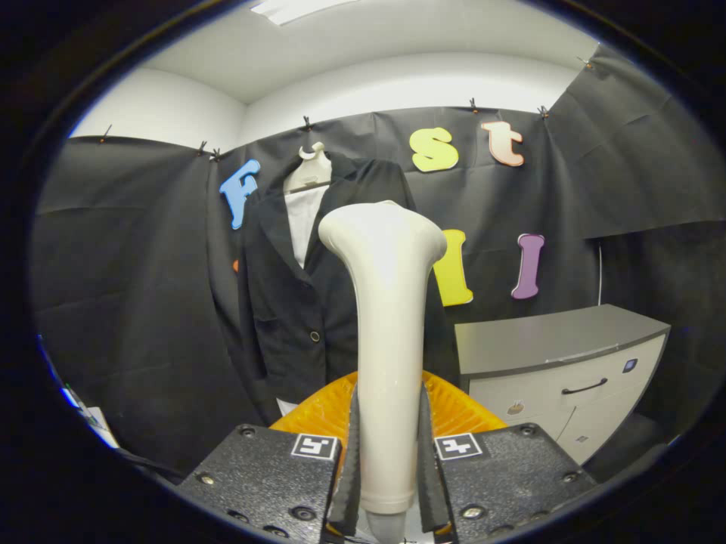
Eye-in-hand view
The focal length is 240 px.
What's farther from the viewpoint: pixel 254,371 or pixel 192,208? -> pixel 192,208
Is it pixel 243,152 or pixel 403,338 that's closer to the camera? -> pixel 403,338
Which sits in front relative to the camera, pixel 318,276 or pixel 560,131? -> pixel 318,276
More than 20 cm between the camera and pixel 501,375? -> yes
What's the length of the vector from pixel 560,131 to pixel 318,276? Answer in centimetres. Leave out the unit. -> 116.7
